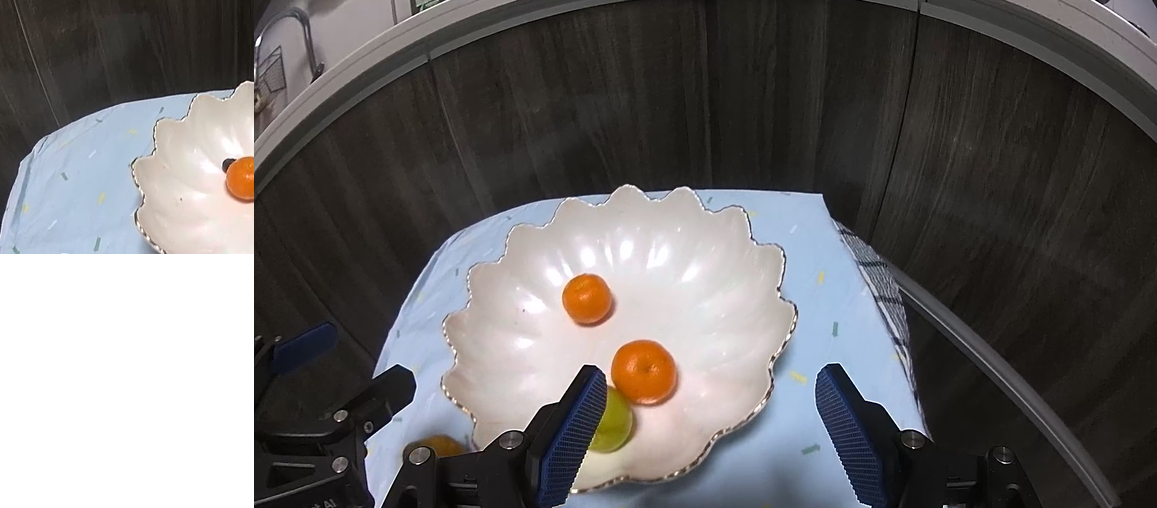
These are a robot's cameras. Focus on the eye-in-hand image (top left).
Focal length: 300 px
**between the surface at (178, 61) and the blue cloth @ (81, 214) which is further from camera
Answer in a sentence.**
In terms of distance to the camera, between the surface at (178, 61) and the blue cloth @ (81, 214) the larger belongs to the surface at (178, 61).

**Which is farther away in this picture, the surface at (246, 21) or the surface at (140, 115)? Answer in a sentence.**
Out of the surface at (246, 21) and the surface at (140, 115), the one further from the camera is the surface at (246, 21).

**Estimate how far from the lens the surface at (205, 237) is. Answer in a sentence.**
As far as I can tell, the surface at (205, 237) is 10.1 inches from the camera.

